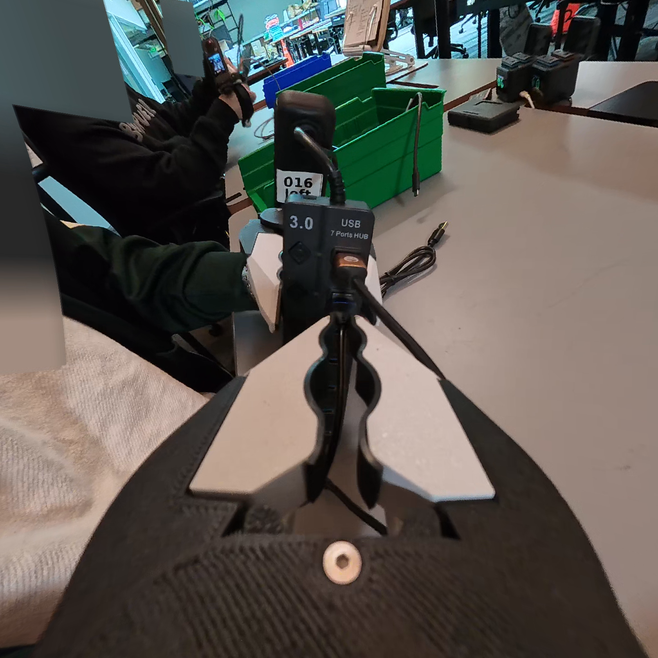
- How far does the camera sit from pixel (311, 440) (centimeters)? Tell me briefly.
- The estimated depth of pixel (311, 440) from the camera is 7.4 centimeters.
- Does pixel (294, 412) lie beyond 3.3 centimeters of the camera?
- yes
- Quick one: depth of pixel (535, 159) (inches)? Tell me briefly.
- Pixel (535, 159) has a depth from the camera of 17.0 inches.
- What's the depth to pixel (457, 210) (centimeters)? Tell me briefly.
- Pixel (457, 210) appears at a camera distance of 41.5 centimeters.
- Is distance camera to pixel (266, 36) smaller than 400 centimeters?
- no
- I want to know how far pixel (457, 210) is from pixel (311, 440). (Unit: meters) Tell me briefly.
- From pixel (457, 210) to pixel (311, 440) it is 0.424 meters.
